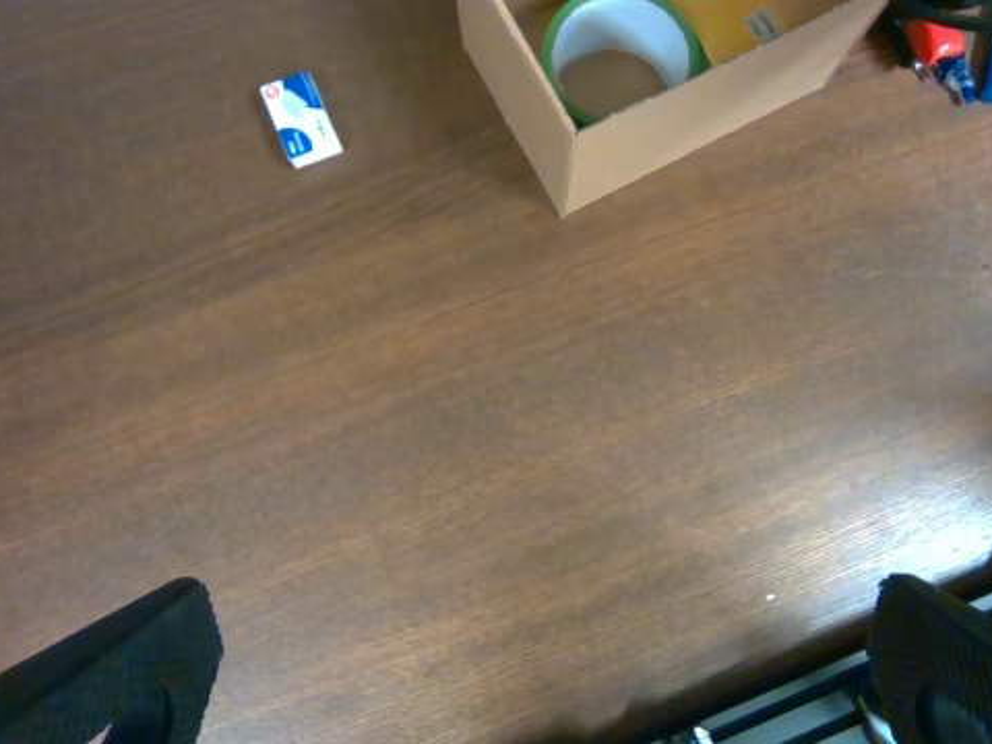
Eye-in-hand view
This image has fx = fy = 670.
* **the eraser at (296, 110) span:** 2 in
